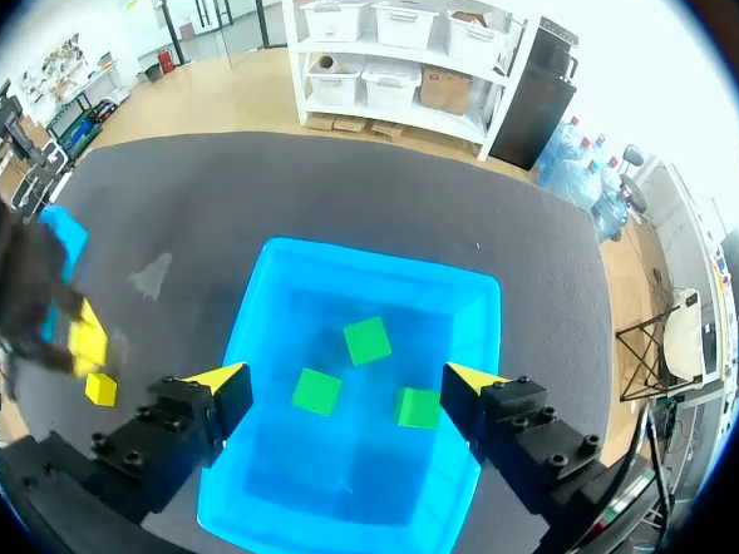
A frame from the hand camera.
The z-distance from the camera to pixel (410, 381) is 8 in.
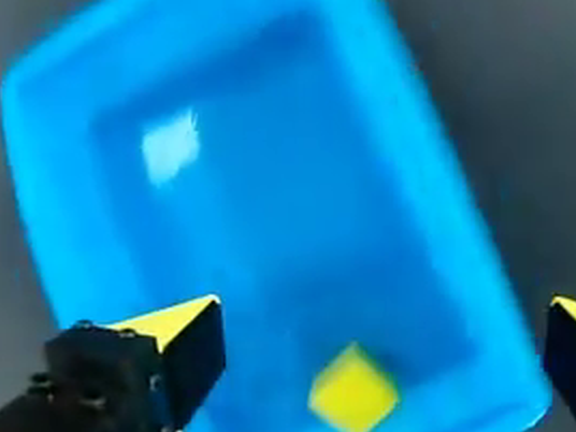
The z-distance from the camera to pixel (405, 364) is 9 in.
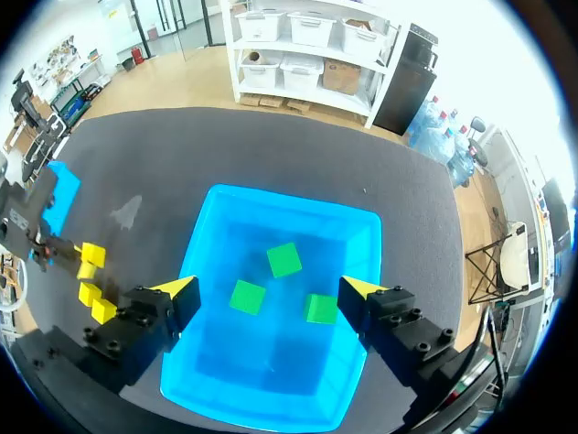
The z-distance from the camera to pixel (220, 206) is 7 in.
